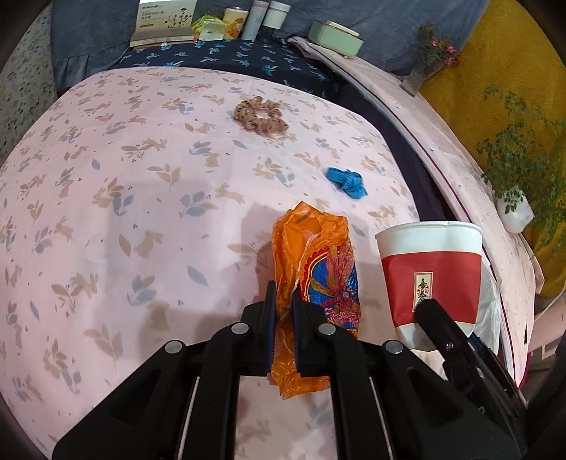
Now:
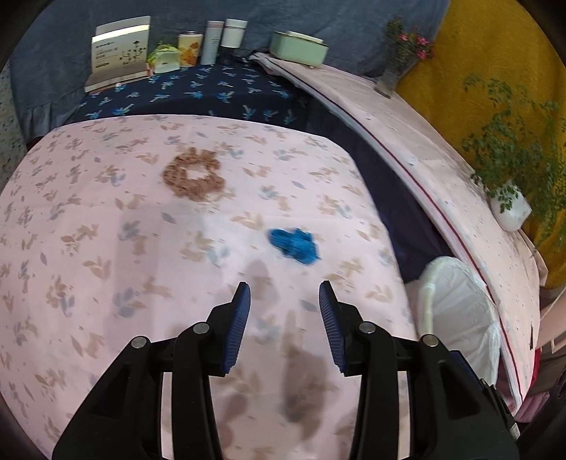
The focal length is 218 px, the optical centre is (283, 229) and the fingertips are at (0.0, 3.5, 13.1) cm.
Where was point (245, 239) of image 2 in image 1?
[307, 171]
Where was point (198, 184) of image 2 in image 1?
[270, 122]
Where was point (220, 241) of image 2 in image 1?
[287, 168]
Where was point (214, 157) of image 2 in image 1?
[277, 108]
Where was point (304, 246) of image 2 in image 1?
[356, 181]
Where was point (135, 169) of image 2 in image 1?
[202, 104]
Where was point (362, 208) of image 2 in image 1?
[393, 172]
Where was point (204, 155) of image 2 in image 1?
[269, 104]
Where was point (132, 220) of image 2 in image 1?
[203, 140]
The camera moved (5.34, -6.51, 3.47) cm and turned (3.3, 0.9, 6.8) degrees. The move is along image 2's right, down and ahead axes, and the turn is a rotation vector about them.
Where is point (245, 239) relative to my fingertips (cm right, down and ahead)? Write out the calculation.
Match in image 1: (307, 171)
Lens distortion: small
Without the rotation = (307, 171) rotated by (-3.3, -0.9, -6.8) degrees = (297, 182)
Disparity in y = 182 - 239 = -57 px
Pixels from centre = 182 - 229 = -47 px
Depth = (focal length · move down - pixels from centre · move ahead) / disparity = (218 · (-6.51) - (-47) · 3.47) / (-57) = (-1419.18 - (-163.09)) / (-57) = -1256.09 / (-57) = 22.0 cm
Right of the camera = (x - centre x) · depth / focal length = (245 - 283) · 22.0 / 218 = -3.8 cm
Down from the camera = (y - centre y) · depth / focal length = (239 - 229) · 22.0 / 218 = 1.0 cm
Offset = (right, down, depth) - fingertips = (-3.8, 1.0, 22.0) - (0.0, 3.5, 13.1) = (-3.8, -2.5, 8.9) cm
Between the fingers? no
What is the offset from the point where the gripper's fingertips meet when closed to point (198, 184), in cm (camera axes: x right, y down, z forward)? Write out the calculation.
Match in image 1: (270, 122)
Lens distortion: small
Without the rotation = (270, 122) rotated by (-3.3, -0.9, -6.8) degrees = (255, 139)
Disparity in x = 255 - 198 = 57 px
Pixels from centre = 255 - 283 = -28 px
Depth = (focal length · move right - pixels from centre · move ahead) / disparity = (218 · 5.34 - (-28) · 3.47) / 57 = (1164.12 - (-97.16)) / 57 = 1261.28 / 57 = 22.1 cm
Right of the camera ≈ -9.3 cm
Down from the camera ≈ -5.0 cm
Offset = (right, down, depth) - fingertips = (-9.3, -5.0, 22.1) - (0.0, 3.5, 13.1) = (-9.3, -8.5, 9.0) cm
Between the fingers? no
